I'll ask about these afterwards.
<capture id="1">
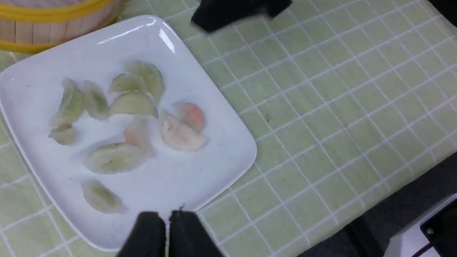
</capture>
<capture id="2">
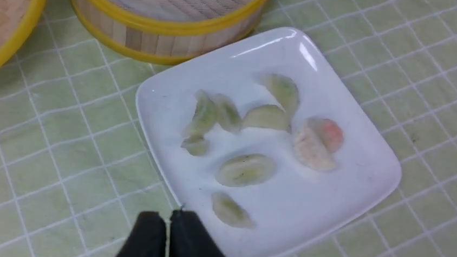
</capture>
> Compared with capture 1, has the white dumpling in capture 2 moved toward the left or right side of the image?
Right
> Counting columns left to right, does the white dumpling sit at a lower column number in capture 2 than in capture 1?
No
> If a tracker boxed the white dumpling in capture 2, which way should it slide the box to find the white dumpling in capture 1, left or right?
Left
